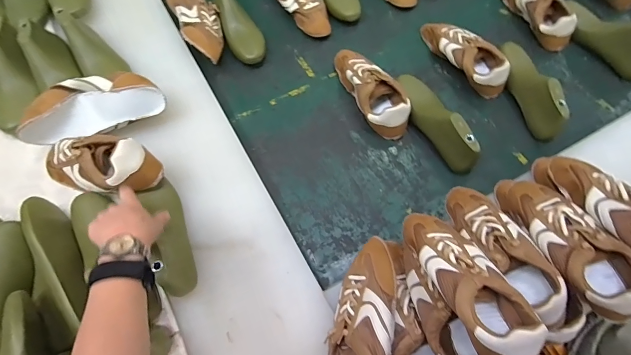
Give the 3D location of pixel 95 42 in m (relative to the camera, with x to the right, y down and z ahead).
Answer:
(-0.460, -0.282, 0.770)

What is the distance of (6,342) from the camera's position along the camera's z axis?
1.534 feet

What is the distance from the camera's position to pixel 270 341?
1.794 feet

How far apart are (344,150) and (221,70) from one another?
0.350 m

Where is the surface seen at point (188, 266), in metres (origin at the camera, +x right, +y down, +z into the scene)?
(-0.208, 0.148, 0.581)

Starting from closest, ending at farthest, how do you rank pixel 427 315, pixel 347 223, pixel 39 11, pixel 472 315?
pixel 472 315 → pixel 427 315 → pixel 347 223 → pixel 39 11

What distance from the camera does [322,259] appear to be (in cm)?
64.1

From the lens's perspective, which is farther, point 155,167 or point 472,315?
point 155,167

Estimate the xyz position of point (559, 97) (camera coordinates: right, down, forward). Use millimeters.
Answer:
(482, -157, 678)

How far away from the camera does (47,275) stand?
1.749ft

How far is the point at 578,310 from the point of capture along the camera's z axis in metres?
0.498

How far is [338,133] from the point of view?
74.8 cm

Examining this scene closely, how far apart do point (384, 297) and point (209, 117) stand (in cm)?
48.7

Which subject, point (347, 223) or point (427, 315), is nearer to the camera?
point (427, 315)

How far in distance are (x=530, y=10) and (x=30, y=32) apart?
108.5 centimetres

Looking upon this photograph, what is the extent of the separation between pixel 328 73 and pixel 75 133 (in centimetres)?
51.5

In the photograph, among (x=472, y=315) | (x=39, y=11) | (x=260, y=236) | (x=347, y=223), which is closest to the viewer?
(x=472, y=315)

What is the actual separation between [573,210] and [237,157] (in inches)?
22.74

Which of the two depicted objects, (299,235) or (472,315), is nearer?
(472,315)

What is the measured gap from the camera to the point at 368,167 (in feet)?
2.371

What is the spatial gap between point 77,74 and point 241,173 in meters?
0.407

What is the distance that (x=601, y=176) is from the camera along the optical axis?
51.9 centimetres

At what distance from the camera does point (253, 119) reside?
76.9 centimetres
